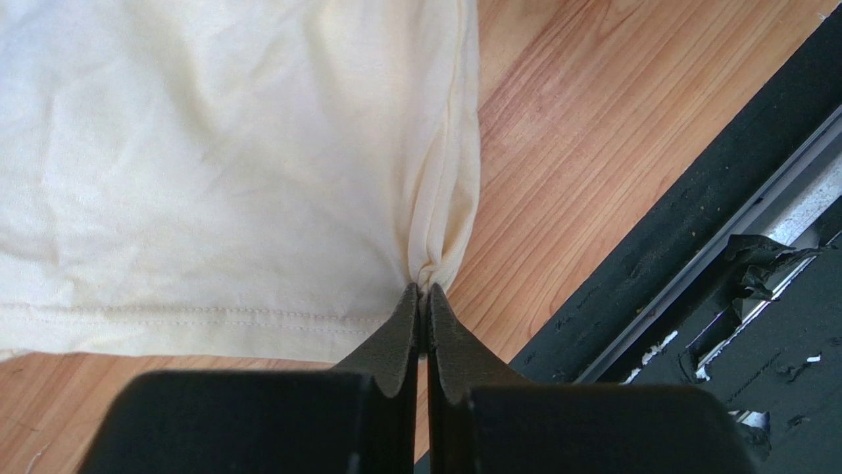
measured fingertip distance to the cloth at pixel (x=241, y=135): 8 cm
